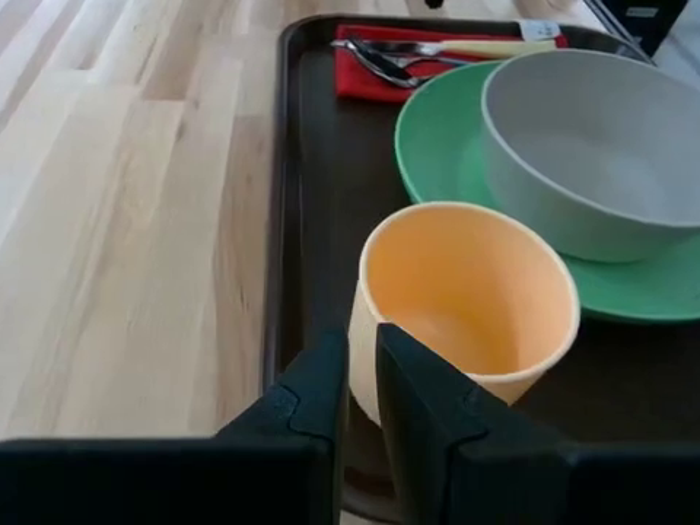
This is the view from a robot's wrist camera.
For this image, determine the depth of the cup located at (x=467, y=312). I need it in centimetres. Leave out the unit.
25.7
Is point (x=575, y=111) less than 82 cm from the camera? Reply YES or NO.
YES
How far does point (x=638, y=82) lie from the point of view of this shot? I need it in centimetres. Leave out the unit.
34.8
